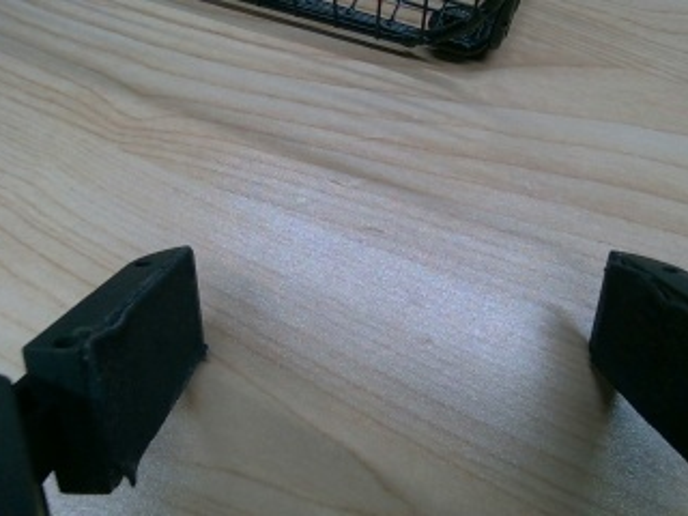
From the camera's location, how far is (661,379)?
0.072m

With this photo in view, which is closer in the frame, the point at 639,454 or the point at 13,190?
the point at 639,454

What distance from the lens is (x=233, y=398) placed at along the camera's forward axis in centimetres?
9.6

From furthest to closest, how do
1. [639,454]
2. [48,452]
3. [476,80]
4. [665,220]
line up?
[476,80] → [665,220] → [639,454] → [48,452]

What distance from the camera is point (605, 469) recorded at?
89 millimetres

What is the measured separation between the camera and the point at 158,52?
0.140 meters

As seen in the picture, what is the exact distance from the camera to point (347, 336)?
0.101 meters

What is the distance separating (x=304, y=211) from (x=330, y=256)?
0.55 inches

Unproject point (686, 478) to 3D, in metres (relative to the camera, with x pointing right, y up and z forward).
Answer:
(0.067, -0.043, 0.088)

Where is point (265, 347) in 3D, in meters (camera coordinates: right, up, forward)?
(-0.017, -0.019, 0.100)

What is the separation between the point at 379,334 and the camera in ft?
0.332

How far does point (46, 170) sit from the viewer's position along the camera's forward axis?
0.121 metres

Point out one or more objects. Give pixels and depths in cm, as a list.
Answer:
- pale wood-grain tabletop (353, 194): 11.7 cm

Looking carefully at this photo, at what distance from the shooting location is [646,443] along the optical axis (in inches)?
3.57

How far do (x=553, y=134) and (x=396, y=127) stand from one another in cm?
4.3

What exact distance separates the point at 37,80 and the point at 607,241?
0.526 ft

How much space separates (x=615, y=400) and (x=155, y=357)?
0.293ft

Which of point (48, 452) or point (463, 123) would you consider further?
point (463, 123)
